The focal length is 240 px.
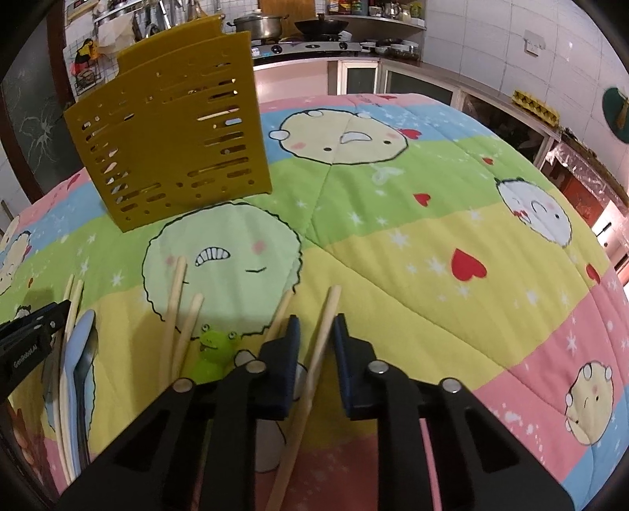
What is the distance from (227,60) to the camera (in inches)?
4.24

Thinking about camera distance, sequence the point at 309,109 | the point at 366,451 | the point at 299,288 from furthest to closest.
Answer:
the point at 309,109 > the point at 299,288 > the point at 366,451

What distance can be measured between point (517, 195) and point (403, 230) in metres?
0.152

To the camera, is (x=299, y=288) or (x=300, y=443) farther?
(x=299, y=288)

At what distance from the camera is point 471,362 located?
0.334 ft

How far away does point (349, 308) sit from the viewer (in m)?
0.128

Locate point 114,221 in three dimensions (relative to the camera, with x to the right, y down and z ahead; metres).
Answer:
(-0.201, -0.036, 0.180)

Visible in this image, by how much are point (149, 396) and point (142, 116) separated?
178 mm

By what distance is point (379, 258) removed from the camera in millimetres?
145

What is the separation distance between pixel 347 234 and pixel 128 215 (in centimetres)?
18.8

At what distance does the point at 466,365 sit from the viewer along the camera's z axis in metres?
0.101

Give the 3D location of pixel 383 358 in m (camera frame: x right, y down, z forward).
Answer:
(0.034, 0.050, 0.110)

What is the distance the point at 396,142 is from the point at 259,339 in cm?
23.0

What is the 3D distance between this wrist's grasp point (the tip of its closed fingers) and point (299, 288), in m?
0.023

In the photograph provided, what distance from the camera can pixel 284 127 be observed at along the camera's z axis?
259 mm

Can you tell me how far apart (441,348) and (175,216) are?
21.5cm

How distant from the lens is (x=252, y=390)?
2.61 inches

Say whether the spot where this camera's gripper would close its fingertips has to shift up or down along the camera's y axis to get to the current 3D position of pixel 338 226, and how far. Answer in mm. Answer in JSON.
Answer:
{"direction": "up", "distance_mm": 58}

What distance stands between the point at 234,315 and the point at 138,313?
0.070 meters

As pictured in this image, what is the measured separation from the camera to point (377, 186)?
0.601ft

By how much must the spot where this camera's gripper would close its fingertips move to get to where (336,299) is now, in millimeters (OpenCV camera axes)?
(10, -14, 1)

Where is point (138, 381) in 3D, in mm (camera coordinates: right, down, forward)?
(-103, 72, 98)

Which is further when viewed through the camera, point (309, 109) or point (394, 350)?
point (309, 109)

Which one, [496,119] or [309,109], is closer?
[309,109]

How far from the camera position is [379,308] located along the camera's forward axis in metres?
0.127

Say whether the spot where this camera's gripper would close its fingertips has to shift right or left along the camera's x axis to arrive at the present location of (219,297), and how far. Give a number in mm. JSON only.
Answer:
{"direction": "left", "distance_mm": 57}

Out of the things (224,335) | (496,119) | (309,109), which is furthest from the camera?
(496,119)
